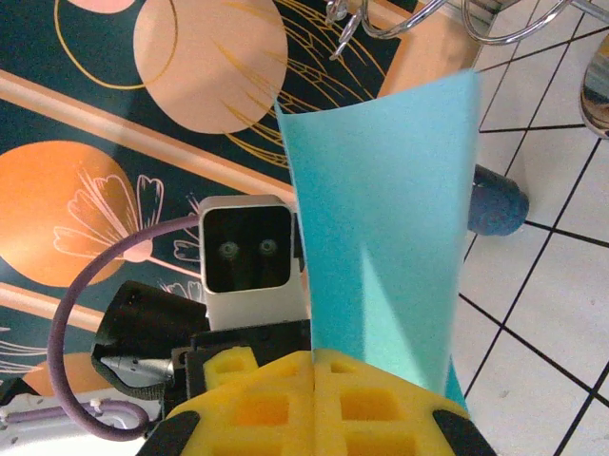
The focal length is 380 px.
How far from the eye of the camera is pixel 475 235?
1.450 feet

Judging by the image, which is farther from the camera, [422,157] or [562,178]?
[562,178]

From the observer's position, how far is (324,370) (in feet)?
0.255

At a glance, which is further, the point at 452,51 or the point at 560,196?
the point at 452,51

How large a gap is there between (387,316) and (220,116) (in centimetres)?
59.2

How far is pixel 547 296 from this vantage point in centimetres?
31.9

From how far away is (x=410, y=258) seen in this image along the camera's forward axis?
121 millimetres

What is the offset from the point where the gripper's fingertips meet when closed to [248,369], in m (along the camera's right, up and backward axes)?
(-0.023, -0.017, -0.048)

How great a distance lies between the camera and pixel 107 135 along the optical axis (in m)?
0.628

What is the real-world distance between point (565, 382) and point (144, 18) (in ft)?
2.346

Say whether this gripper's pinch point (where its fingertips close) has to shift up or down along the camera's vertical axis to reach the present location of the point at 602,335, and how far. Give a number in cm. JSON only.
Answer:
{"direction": "down", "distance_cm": 4.0}

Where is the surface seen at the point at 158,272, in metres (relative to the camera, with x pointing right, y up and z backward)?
(-0.263, -0.072, -0.676)

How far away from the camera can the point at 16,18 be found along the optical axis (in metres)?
0.578

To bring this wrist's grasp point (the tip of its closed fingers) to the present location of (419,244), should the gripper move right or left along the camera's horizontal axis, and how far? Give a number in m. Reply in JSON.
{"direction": "right", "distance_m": 0.035}

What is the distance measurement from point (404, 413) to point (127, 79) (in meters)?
0.691

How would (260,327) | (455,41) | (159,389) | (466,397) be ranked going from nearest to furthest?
(260,327)
(159,389)
(466,397)
(455,41)

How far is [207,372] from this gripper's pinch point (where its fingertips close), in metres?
0.060

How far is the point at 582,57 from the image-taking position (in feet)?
1.237

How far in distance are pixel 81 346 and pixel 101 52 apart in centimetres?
51.9

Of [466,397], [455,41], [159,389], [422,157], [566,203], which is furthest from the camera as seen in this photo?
[455,41]

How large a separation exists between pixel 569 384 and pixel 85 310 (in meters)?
0.719

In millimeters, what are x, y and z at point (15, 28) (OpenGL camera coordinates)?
(-448, 316, -580)

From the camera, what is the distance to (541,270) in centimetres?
33.4

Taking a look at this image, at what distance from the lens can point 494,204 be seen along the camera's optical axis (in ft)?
1.189

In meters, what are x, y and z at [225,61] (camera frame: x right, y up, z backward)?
(-0.131, 0.286, -0.625)

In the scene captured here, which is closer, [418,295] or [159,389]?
[418,295]

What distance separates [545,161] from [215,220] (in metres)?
0.357
